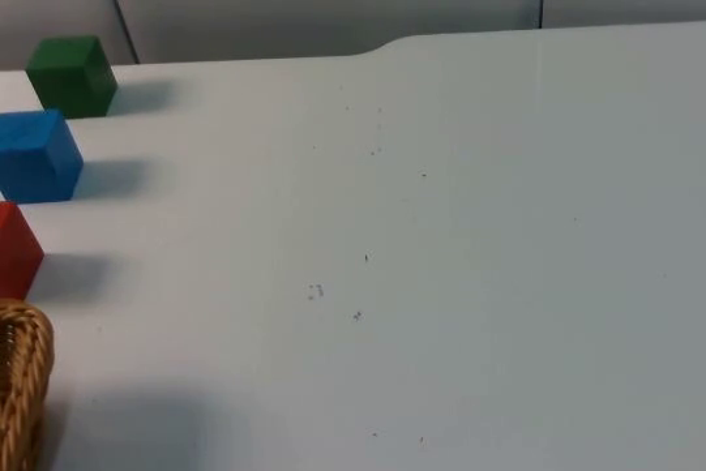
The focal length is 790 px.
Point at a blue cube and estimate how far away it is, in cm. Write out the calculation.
Location: (37, 155)
Edge pixels: (41, 111), (41, 202)
Size in pixels = 202 - 111 = 91 px
Real size: about 6.9 cm
Depth = focal length * real size / size in pixels = 790 * 6.9 / 91 = 59.9 cm
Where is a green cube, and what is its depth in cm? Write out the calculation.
Location: (69, 75)
Edge pixels: (29, 80), (114, 74)
Size in pixels = sqrt((114 - 29)^2 + (80 - 74)^2) = 85 px
Real size: about 7.1 cm
Depth = focal length * real size / size in pixels = 790 * 7.1 / 85 = 66.0 cm
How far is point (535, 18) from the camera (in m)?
0.788
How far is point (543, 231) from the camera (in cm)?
56.4
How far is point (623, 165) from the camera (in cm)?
60.7
